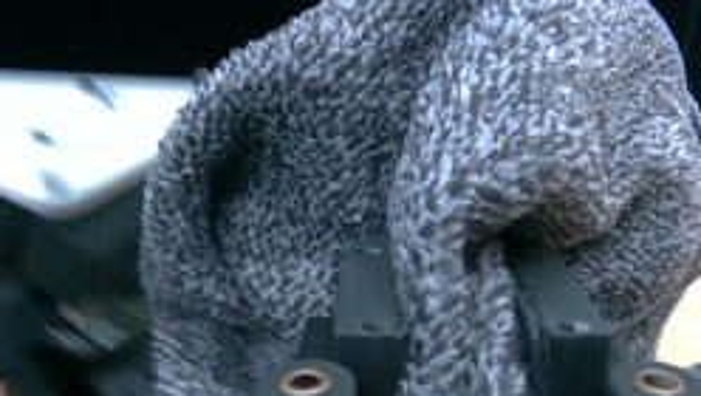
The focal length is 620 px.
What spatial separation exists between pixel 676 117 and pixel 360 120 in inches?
2.06

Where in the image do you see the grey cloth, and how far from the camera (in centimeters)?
[462,91], 9.0 centimeters

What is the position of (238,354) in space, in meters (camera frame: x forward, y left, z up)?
(0.117, 0.021, -0.030)

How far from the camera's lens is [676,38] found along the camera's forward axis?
50.37 inches

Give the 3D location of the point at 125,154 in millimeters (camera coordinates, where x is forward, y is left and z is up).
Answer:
(162, 57, 11)

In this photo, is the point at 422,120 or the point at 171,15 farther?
the point at 171,15

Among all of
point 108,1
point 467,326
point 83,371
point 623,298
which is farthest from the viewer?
point 108,1

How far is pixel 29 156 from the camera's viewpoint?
155mm

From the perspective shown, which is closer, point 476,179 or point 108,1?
point 476,179

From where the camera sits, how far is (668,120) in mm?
98

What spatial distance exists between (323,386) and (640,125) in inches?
2.48

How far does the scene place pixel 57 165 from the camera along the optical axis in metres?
0.154

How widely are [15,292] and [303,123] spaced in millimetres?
112

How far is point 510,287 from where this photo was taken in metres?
0.088

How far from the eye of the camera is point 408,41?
9.5 centimetres

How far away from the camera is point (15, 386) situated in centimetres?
16.0

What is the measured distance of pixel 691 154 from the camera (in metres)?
0.098

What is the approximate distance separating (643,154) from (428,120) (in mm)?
34
